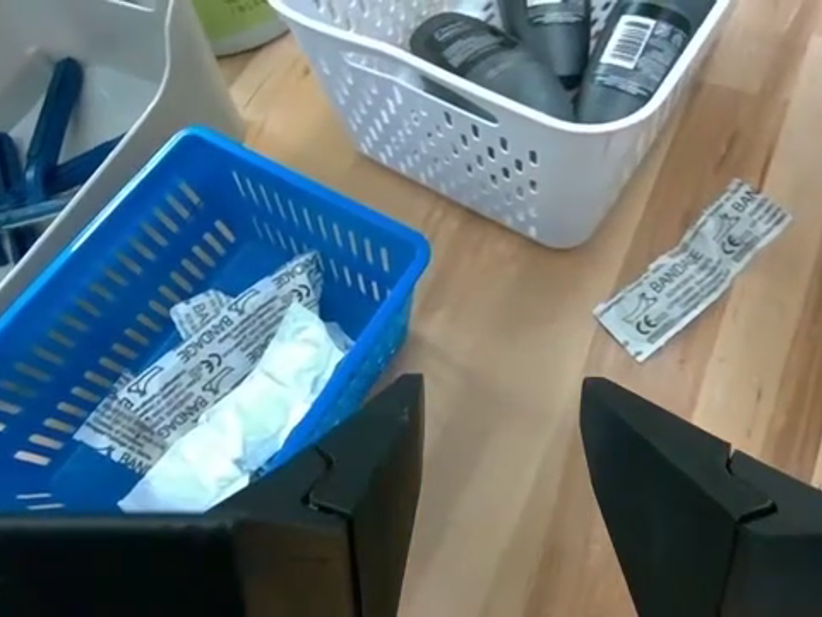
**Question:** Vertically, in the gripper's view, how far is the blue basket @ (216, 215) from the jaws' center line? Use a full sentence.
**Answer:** Aligning the fingers with the blue basket @ (216, 215), as seen in the wrist camera, takes a vertical move of 0.6 inches up.

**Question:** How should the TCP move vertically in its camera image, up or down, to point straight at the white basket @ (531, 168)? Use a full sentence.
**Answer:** Judging by the wrist camera, the tool tip reaches alignment with the white basket @ (531, 168) by moving up.

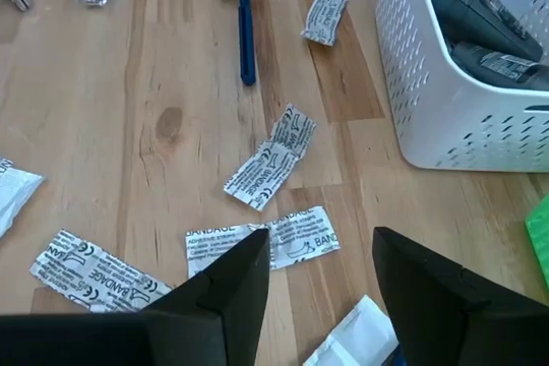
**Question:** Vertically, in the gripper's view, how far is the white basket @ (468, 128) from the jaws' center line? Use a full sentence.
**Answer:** Aligning the fingers with the white basket @ (468, 128), as seen in the wrist camera, takes a vertical move of 0.9 inches up.

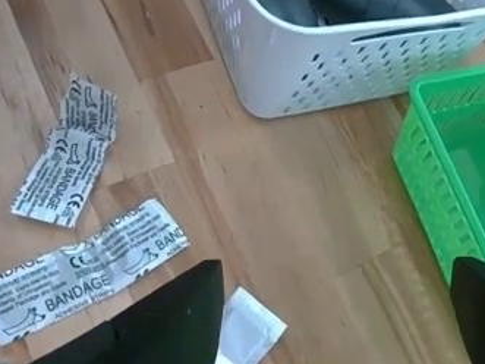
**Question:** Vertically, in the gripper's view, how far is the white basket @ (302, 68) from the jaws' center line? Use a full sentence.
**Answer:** Aligning the fingers with the white basket @ (302, 68), as seen in the wrist camera, takes a vertical move of 1.3 inches up.

